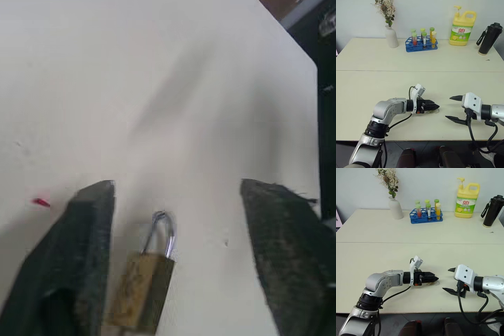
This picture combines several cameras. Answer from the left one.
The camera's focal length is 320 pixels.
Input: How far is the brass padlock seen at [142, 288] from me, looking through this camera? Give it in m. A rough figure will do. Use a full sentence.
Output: In camera coordinates, the brass padlock seen at [142, 288] has a depth of 0.10 meters.
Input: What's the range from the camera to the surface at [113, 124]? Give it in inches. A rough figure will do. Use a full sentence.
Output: The z-distance from the camera to the surface at [113, 124] is 6 inches.
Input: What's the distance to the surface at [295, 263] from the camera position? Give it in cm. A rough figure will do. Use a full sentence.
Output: From the viewpoint of this photo, the surface at [295, 263] is 7 centimeters away.
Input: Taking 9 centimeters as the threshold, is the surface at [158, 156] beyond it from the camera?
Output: yes
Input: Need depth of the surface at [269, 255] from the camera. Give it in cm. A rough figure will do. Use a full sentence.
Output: From the viewpoint of this photo, the surface at [269, 255] is 8 centimeters away.
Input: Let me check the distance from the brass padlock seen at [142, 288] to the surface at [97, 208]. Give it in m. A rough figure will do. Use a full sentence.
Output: A straight line from the brass padlock seen at [142, 288] to the surface at [97, 208] would be 0.04 meters long.
